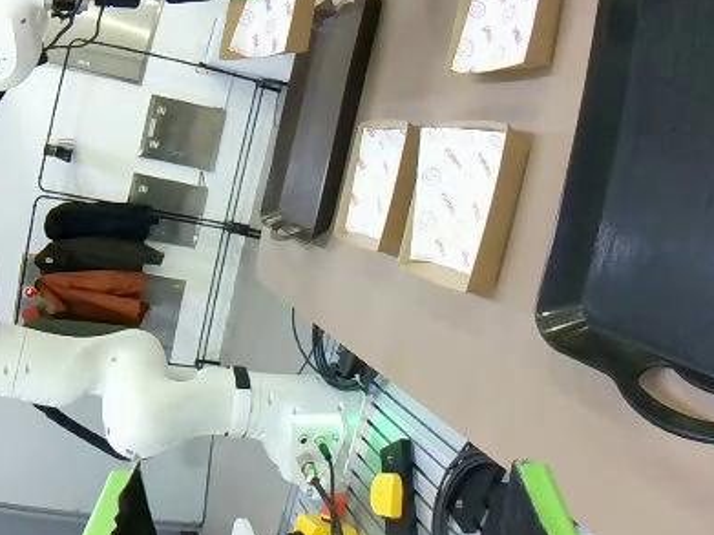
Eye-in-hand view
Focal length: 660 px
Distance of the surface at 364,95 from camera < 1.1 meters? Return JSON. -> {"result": true}
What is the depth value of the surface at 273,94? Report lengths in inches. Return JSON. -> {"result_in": 165.6}
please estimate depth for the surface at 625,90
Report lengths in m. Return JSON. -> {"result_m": 0.440}
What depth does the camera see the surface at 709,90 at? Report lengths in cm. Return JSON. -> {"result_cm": 37.0}
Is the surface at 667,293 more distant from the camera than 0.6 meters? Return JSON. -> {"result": false}
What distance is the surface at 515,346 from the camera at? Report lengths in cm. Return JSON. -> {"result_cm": 51.9}
